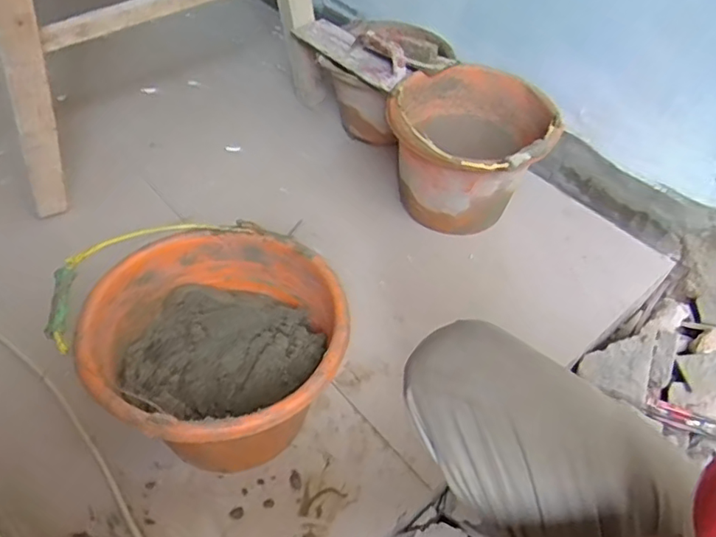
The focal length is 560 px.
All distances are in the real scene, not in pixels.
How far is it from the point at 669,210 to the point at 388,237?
47.0 centimetres

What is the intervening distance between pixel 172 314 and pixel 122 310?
0.224 ft

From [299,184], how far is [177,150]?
259 millimetres

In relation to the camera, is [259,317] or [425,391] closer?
[425,391]

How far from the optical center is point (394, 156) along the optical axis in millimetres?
1093

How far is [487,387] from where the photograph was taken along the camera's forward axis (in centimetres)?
44.4

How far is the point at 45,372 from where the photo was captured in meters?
0.75

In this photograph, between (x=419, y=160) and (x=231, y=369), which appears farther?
(x=419, y=160)

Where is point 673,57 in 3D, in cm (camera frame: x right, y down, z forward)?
(43.5, -29.0, 77.4)

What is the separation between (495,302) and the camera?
93.8 centimetres

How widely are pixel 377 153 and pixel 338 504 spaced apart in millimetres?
672

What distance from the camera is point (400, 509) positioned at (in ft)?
2.19

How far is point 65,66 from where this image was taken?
4.176 ft

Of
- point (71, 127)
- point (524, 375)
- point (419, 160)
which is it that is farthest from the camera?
point (71, 127)

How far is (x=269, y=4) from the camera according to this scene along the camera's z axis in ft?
4.79

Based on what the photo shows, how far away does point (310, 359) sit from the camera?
2.060ft

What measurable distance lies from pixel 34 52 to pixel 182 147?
33.8 centimetres

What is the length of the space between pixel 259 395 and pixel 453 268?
428mm

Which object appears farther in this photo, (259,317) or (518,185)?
(518,185)

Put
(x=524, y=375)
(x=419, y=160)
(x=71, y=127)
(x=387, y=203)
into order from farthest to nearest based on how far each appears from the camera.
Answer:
(x=71, y=127) → (x=387, y=203) → (x=419, y=160) → (x=524, y=375)

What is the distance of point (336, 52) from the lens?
3.473 feet

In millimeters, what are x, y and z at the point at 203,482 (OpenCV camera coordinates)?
(-188, 259, 681)

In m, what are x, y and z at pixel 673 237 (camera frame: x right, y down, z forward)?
(0.533, -0.053, 0.949)
